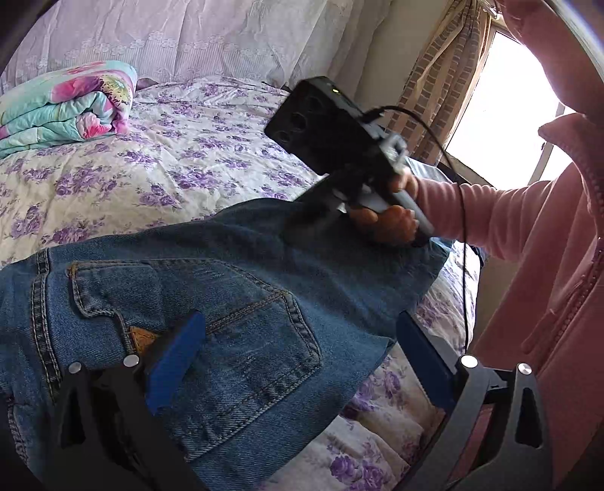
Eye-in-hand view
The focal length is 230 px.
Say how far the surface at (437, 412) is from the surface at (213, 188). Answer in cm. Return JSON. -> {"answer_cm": 33.4}
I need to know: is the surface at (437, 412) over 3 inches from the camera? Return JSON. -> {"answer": true}
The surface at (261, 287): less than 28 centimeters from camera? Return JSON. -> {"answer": true}
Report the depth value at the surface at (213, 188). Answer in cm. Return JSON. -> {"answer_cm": 26.8}
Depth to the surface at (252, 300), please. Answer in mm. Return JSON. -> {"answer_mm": 128}
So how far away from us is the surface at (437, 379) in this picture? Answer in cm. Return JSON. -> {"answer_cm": 6.2}
